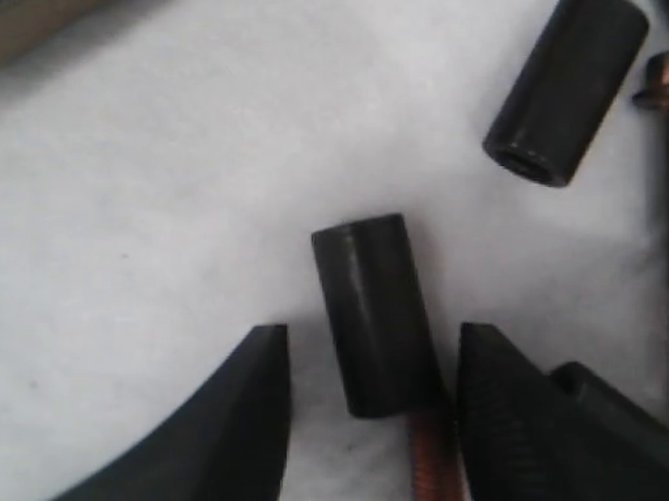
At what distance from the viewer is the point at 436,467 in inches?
4.54

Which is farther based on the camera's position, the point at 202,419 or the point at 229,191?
the point at 229,191

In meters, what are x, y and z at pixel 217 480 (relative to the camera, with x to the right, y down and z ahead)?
(-0.013, 0.025, 0.074)

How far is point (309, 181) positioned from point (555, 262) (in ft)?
0.159

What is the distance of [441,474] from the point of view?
0.115m

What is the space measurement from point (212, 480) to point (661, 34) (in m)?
0.110

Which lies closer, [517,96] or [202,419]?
[202,419]

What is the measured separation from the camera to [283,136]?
0.391 feet

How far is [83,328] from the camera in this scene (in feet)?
0.393

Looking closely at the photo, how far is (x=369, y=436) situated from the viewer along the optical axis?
120 mm

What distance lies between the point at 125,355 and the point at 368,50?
7.1 cm

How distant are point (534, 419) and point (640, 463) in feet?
0.045

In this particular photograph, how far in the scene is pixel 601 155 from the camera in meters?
0.119

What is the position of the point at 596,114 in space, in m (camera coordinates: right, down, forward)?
(0.044, -0.023, 0.107)

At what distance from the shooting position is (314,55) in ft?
0.390

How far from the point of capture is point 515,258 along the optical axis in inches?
4.74

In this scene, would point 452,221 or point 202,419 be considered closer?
point 202,419

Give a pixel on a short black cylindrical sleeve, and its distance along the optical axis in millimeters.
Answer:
[368, 306], 106 millimeters
